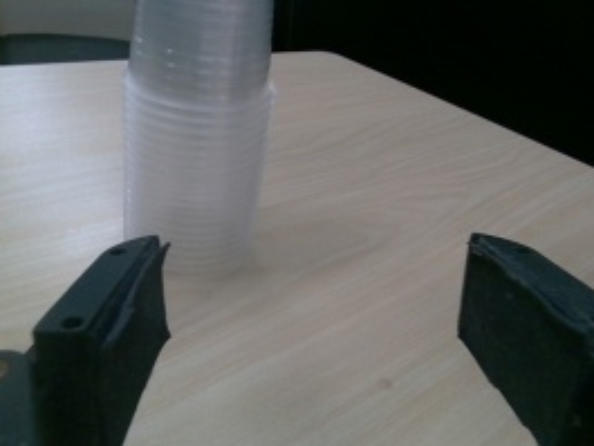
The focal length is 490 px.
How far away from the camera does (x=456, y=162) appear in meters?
0.445

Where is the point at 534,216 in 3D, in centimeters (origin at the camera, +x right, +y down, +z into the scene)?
(18.1, -0.5, 38.3)

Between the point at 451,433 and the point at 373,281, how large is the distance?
96 mm

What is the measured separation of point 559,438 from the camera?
7.4 centimetres

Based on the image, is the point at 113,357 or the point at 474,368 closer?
the point at 113,357

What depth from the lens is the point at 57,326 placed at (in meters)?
0.066

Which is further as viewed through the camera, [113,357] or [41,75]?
[41,75]

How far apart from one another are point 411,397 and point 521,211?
22.8 centimetres

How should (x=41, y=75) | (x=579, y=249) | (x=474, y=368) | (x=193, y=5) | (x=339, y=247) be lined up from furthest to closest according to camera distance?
(x=41, y=75), (x=579, y=249), (x=339, y=247), (x=474, y=368), (x=193, y=5)

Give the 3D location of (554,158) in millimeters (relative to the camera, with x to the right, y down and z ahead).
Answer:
(257, -65, 503)

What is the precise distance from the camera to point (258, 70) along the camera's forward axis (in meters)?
0.212

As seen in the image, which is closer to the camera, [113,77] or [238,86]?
[238,86]

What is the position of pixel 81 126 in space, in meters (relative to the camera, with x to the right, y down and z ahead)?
(-0.169, -0.076, 0.373)

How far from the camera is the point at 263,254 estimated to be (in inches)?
10.97

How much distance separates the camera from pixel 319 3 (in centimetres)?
139.0

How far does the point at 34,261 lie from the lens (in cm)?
23.8

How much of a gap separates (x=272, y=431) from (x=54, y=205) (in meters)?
0.188

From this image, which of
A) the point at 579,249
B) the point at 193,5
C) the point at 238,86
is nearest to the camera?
the point at 193,5

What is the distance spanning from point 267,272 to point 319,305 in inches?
1.37

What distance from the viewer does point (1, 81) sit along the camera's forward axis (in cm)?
41.8

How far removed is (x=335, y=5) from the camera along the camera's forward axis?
132.7 cm

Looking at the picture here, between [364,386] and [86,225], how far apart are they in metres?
0.175

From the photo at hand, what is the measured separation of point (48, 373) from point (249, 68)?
0.545 ft
